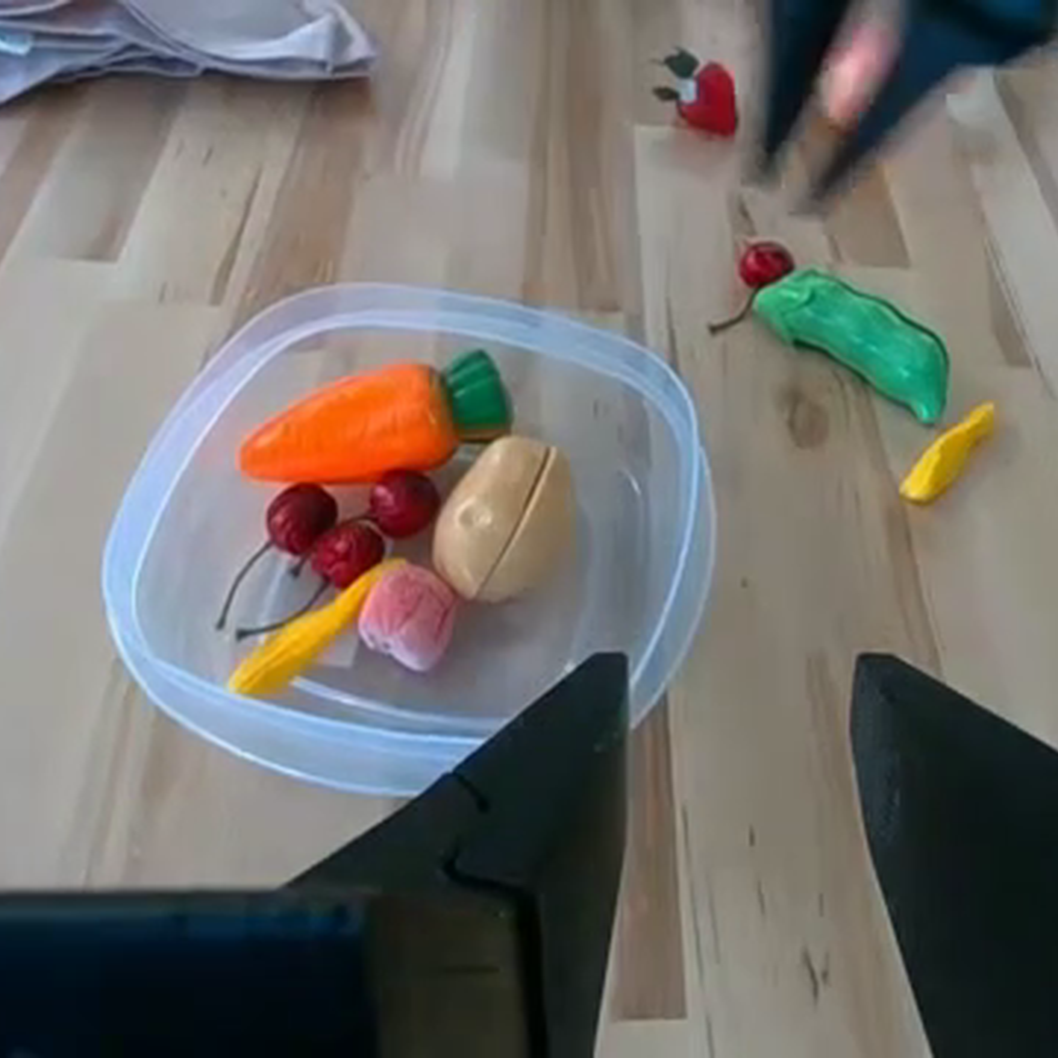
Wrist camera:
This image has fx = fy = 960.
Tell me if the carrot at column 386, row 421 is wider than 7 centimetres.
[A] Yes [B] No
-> [B]
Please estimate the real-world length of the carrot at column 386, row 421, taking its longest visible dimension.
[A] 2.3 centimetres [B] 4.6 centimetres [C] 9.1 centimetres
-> [C]
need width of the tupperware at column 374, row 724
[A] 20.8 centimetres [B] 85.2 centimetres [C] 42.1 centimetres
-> [A]
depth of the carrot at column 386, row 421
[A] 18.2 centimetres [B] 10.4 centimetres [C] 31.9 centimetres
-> [C]
